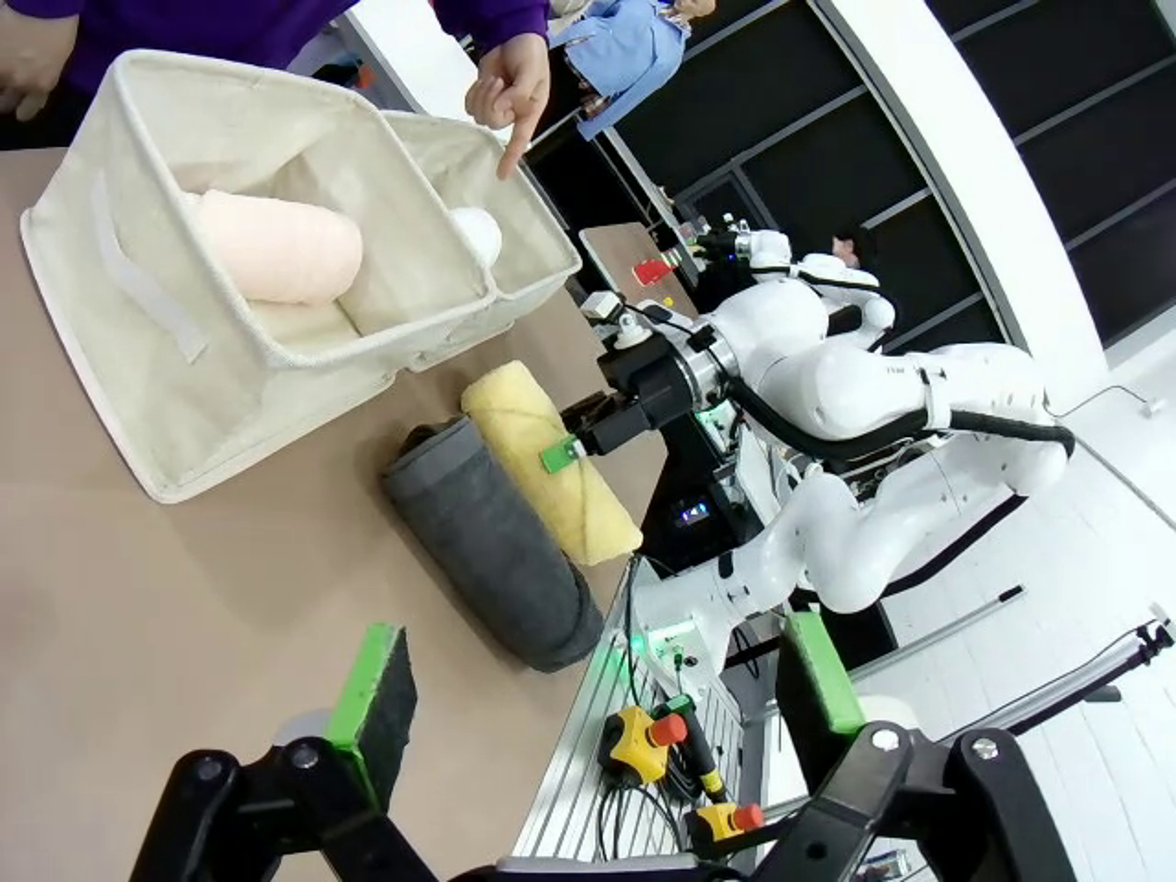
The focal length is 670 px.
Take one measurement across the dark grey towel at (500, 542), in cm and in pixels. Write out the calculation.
Physical size ≈ 8.3 cm
Endpoints: (450, 579), (537, 517)
Size in pixels = √((537 − 450)² + (579 − 517)²) = 107 px
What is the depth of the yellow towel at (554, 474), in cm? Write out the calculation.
Physical size ≈ 21.1 cm
Endpoints: (486, 375), (612, 556)
Size in pixels = √((612 − 486)² + (556 − 375)²) = 221 px
Distance = focal length × physical size ÷ size in pixels = 670 × 21.1 ÷ 221 = 64.0 cm
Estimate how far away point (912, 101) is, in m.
3.598
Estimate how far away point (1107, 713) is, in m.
1.931
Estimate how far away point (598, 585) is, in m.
0.709
